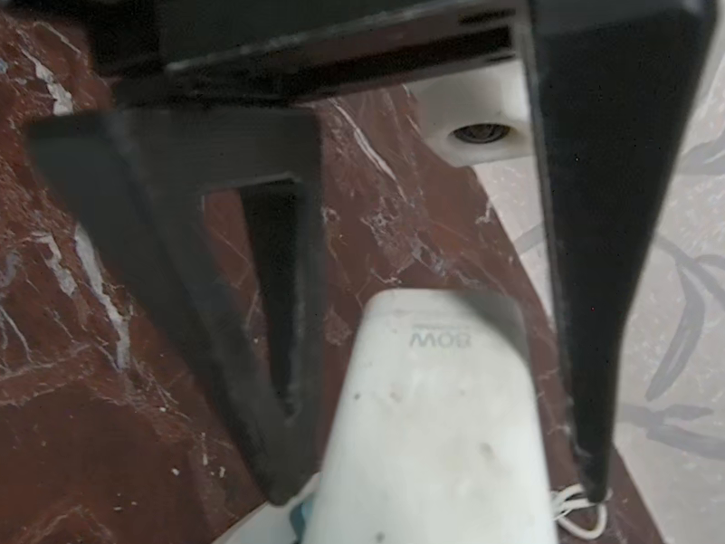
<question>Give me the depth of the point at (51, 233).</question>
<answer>Roughly 346 millimeters</answer>
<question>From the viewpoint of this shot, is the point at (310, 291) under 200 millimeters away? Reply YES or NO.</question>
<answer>YES</answer>
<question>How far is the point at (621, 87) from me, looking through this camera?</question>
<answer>Roughly 64 millimeters</answer>
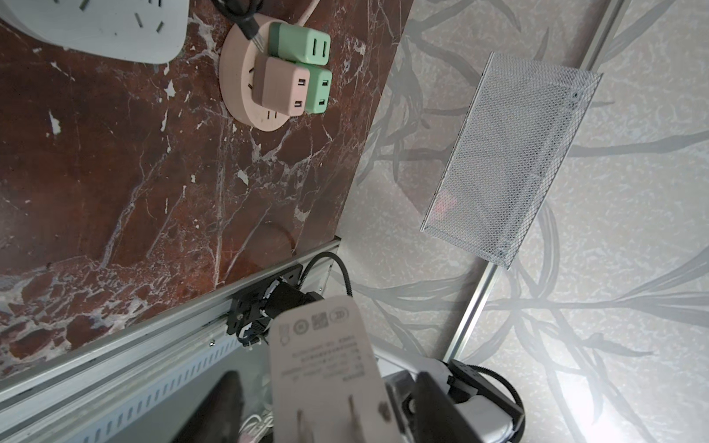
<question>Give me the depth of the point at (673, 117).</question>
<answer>Roughly 581 millimeters</answer>
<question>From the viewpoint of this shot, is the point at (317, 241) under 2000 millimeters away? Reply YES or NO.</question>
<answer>YES</answer>
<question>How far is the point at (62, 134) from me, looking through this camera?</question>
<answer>Roughly 178 millimeters</answer>
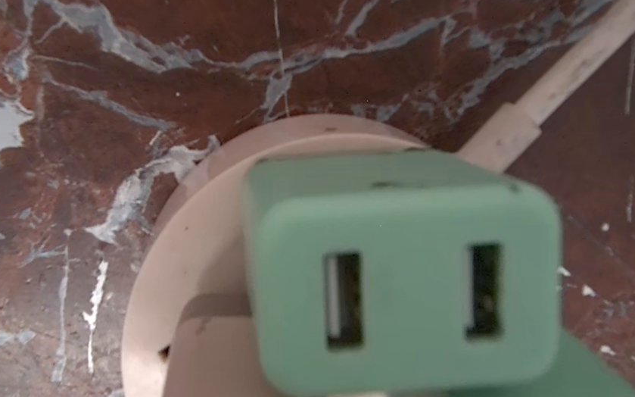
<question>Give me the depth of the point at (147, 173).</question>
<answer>Roughly 133 millimeters</answer>
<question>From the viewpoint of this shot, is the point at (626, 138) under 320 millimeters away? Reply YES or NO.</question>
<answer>YES</answer>
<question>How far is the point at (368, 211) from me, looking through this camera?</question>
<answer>Roughly 68 millimeters</answer>
